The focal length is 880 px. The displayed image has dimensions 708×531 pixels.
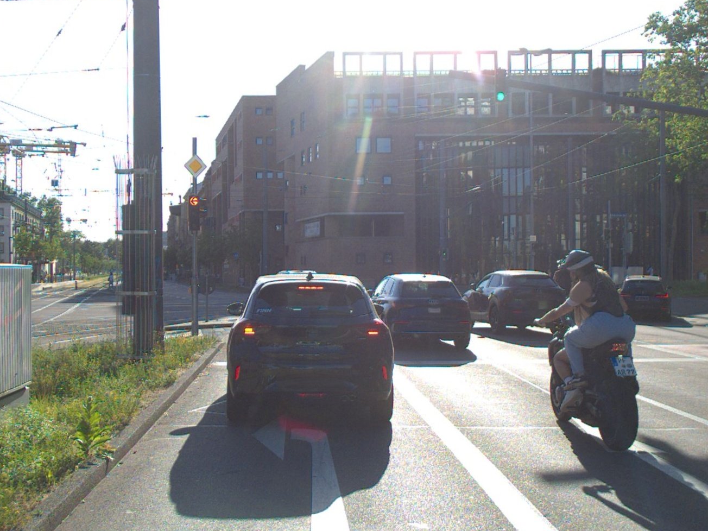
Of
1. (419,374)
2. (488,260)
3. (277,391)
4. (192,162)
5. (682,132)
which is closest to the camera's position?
(277,391)

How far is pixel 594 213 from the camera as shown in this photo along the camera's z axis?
75.5 metres

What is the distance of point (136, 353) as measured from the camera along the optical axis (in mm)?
13570

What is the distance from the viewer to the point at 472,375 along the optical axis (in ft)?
42.4

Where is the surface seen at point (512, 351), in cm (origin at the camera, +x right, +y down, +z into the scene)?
(309, 159, 1715)

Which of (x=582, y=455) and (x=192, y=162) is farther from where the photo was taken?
(x=192, y=162)

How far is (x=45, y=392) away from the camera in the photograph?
9.57 m

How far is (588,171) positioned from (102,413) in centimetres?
7133

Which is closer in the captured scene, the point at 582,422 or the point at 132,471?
the point at 132,471

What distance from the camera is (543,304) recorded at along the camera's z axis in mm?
21215

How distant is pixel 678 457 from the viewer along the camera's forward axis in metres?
7.36

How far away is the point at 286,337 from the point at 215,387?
3151 millimetres

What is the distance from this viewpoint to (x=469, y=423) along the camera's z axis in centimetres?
891

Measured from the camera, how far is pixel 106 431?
6.67 meters

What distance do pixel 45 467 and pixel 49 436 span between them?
121cm

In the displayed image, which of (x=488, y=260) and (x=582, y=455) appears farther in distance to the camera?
(x=488, y=260)

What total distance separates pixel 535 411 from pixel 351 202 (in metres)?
68.6

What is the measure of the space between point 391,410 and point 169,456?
252cm

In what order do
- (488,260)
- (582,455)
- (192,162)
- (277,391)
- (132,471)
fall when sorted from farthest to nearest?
(488,260) > (192,162) > (277,391) > (582,455) > (132,471)

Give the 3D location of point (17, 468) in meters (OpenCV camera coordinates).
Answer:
(-2.34, 1.34, 6.04)

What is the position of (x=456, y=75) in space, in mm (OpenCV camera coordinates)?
(2633, -4641, 22554)

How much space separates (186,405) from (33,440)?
119 inches

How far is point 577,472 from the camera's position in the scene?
6899 mm
